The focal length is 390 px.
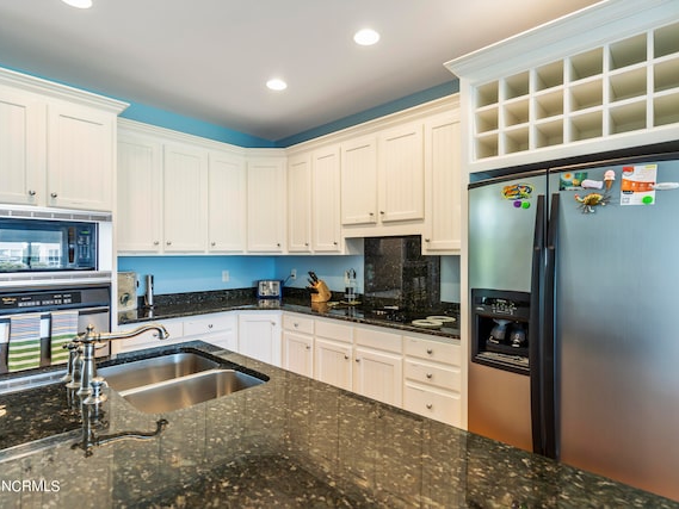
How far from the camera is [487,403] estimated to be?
1969 millimetres

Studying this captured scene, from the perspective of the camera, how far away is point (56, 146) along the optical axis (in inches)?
96.3

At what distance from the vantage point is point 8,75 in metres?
2.26

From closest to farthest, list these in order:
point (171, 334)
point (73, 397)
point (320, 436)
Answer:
point (320, 436)
point (73, 397)
point (171, 334)

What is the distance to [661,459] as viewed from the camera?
148 cm

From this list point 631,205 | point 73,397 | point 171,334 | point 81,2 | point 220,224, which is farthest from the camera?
point 220,224

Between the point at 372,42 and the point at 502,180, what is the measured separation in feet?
4.01

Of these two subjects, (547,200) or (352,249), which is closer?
(547,200)

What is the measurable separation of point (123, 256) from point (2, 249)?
1090 mm

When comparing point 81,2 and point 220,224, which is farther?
point 220,224

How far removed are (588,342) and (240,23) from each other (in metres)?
2.40

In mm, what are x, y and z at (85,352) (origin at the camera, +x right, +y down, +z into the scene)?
(-747, 287, 1130)

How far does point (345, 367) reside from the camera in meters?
2.90

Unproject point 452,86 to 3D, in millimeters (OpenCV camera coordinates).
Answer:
(868, -1289, 2968)

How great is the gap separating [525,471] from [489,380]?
1.25 metres

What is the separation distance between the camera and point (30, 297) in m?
2.29

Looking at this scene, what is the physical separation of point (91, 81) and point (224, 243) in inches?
64.5

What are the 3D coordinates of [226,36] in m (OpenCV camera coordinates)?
(-0.68, -1.32, 2.33)

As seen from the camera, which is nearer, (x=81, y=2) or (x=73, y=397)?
(x=73, y=397)

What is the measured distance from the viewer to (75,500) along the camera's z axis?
66cm

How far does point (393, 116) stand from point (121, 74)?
79.9 inches

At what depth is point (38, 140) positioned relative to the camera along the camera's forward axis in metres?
2.38

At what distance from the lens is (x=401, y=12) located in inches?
82.8
